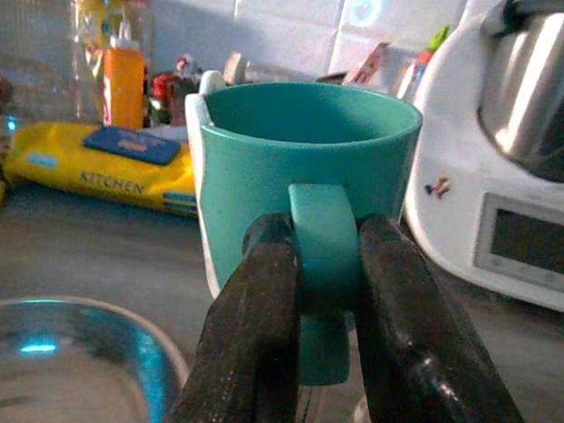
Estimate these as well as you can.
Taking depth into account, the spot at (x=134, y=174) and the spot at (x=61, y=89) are 15.5in apart.
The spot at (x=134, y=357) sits 7.4in from the camera.
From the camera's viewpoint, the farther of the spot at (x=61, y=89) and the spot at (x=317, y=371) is the spot at (x=61, y=89).
